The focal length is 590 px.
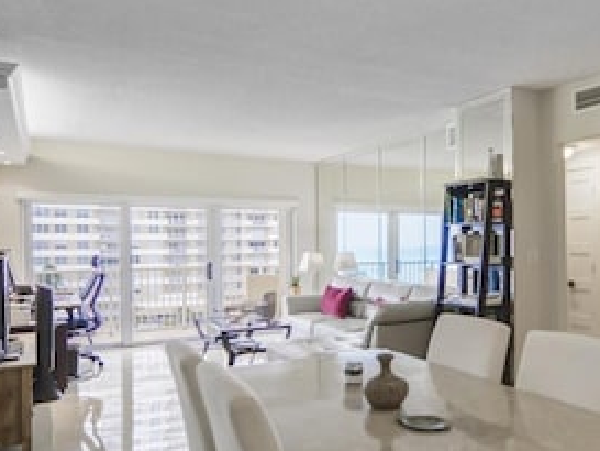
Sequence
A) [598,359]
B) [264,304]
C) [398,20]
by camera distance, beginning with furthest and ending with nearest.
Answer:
[264,304]
[398,20]
[598,359]

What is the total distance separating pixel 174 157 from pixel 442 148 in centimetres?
368

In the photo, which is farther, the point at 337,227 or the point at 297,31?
the point at 337,227

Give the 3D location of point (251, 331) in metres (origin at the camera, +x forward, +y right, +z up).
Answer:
(6.15, -0.42, -1.07)

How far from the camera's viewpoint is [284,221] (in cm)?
868

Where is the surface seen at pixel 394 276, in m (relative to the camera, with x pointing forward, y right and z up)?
(6.97, 1.18, -0.61)

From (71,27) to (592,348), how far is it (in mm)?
3208

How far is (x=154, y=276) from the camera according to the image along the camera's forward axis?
26.6ft

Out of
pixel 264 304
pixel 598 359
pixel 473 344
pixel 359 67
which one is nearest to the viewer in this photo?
pixel 598 359

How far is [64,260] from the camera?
777 centimetres

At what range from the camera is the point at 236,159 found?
8.38 m

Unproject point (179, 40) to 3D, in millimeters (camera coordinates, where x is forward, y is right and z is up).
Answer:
(3757, -667, 1095)

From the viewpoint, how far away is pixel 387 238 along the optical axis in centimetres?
720

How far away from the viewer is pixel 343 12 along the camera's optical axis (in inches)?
124

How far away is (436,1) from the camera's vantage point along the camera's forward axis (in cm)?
293

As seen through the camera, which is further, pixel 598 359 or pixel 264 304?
pixel 264 304

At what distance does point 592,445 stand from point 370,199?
20.1ft

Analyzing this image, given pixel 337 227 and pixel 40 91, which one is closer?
pixel 40 91

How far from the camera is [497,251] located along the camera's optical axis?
14.7 feet

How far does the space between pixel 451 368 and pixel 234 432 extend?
4.55ft

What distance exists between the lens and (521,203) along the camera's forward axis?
4385mm

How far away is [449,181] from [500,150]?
0.68m

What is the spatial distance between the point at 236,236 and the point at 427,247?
3.14m
